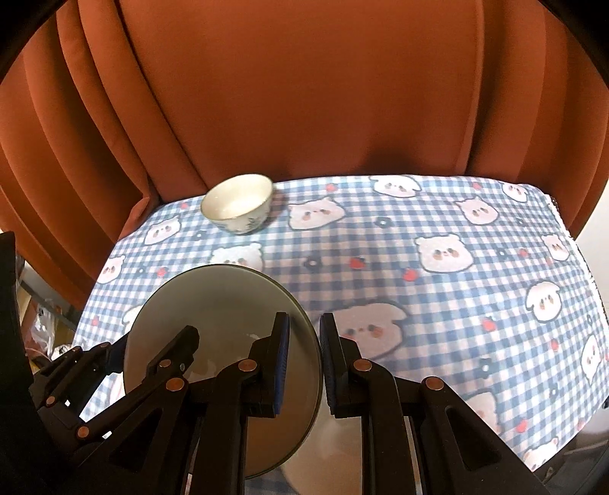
As for the spot at (246, 192) and the spot at (366, 265), the farther away is the spot at (246, 192).
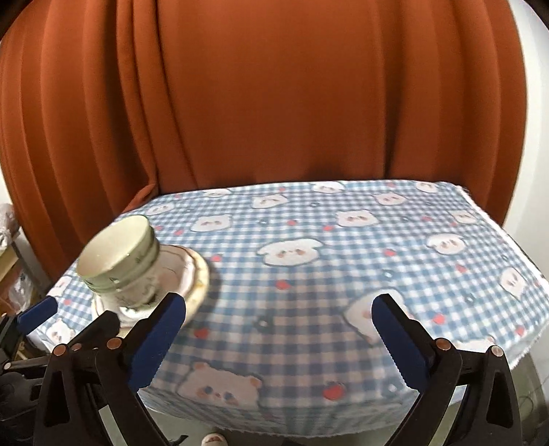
As for the spot at (177, 125) and the spot at (323, 388), the farther away is the spot at (177, 125).
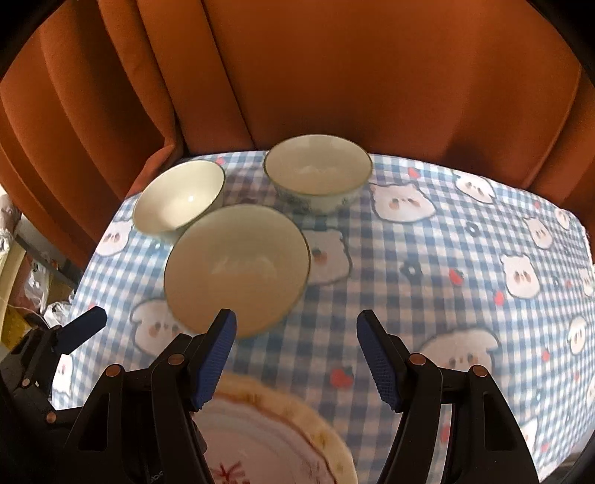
As for the spot at (417, 203) and the spot at (120, 323), the farther away is the spot at (417, 203).
